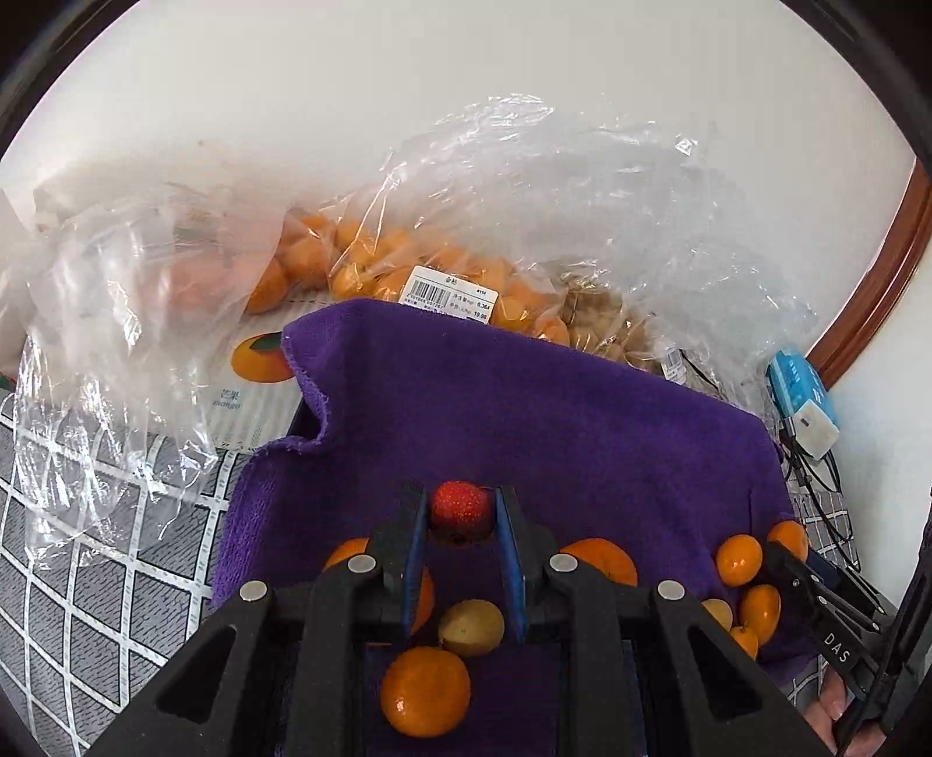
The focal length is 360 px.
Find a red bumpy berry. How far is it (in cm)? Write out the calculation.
Location: (461, 507)
Endpoints: (462, 481), (462, 542)
Apparent size = 542 - 481 = 61 px
Real size ~ 2.0 cm
Distance = focal length * real size / apparent size = 360 * 2.0 / 61 = 11.8 cm
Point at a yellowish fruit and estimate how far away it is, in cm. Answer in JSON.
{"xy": [470, 628], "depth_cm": 11.0}
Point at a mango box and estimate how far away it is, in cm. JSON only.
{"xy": [257, 373], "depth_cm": 18.0}
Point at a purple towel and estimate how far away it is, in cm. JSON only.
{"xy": [525, 408], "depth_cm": 19.9}
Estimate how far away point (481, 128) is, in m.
0.18
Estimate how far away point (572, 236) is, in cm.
24.2
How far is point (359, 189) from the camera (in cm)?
20.5
